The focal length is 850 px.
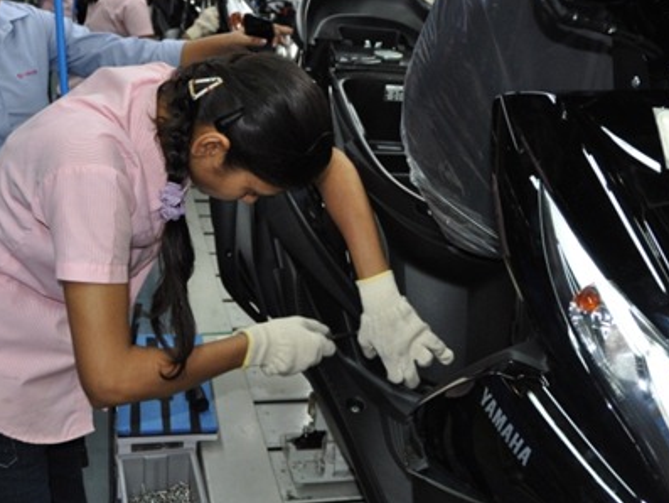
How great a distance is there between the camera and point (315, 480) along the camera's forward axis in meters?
2.26

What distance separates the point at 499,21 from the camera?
159 cm

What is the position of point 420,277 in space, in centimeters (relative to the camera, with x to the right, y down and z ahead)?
(18, 6, 182)

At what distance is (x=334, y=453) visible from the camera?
230 cm

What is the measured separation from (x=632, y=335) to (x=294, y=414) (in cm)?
176

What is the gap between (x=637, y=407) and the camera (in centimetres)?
99

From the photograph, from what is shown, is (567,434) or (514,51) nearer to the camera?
(567,434)

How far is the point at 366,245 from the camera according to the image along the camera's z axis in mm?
1671

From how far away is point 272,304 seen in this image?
215 centimetres

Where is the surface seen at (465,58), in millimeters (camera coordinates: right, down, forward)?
(258, -379, 1655)

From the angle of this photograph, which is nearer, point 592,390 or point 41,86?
point 592,390

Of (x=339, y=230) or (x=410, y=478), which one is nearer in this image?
(x=410, y=478)

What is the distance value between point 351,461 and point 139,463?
0.77 m

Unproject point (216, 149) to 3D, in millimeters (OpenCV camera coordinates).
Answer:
(-160, -140, 1180)

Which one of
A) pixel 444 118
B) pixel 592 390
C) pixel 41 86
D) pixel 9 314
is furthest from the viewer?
pixel 41 86

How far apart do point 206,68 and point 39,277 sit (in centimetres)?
41

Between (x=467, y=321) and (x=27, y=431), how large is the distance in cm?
85

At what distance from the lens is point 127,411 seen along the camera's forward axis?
7.38ft

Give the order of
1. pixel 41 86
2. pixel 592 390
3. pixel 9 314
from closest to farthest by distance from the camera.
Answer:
1. pixel 592 390
2. pixel 9 314
3. pixel 41 86

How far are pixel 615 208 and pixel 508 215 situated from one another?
16 cm

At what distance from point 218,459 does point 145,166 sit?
129cm

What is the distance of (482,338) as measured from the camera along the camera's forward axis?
1.67 meters

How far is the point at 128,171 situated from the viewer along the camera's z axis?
1220 mm
